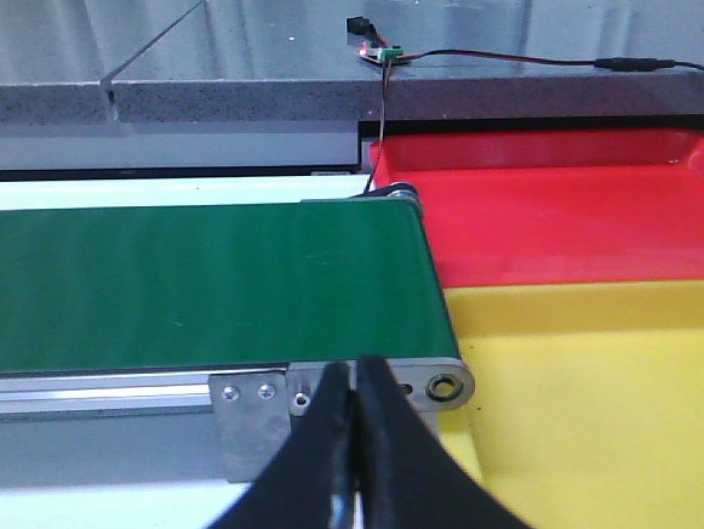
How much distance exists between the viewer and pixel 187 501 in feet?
0.933

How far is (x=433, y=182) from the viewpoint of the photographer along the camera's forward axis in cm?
56.2

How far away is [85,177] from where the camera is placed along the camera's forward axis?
592 mm

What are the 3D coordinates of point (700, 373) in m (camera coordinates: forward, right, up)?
(0.348, 0.200, -0.062)

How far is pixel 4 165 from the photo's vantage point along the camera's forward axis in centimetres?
58.1

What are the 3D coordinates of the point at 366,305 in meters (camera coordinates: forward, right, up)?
(0.295, 0.007, -0.020)

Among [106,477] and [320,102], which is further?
[320,102]

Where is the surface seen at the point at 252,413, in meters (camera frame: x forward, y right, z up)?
(0.265, -0.044, -0.065)

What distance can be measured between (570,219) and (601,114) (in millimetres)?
116

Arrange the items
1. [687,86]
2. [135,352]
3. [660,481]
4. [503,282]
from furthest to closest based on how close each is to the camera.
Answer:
[687,86], [503,282], [660,481], [135,352]

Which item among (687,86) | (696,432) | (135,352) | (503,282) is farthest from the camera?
(687,86)

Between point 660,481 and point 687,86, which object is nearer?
point 660,481

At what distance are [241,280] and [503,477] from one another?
0.530 ft

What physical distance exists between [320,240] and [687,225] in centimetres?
33.0

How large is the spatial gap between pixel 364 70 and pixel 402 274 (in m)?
0.297

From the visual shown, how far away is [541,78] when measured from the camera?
1.723 ft

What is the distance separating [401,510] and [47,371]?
236 mm

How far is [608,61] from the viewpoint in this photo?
21.01 inches

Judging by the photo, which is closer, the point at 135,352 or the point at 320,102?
the point at 135,352

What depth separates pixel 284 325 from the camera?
28.2 centimetres

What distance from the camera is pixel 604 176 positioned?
56.9 centimetres

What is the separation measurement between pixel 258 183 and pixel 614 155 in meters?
0.346

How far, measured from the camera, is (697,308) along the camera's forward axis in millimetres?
374
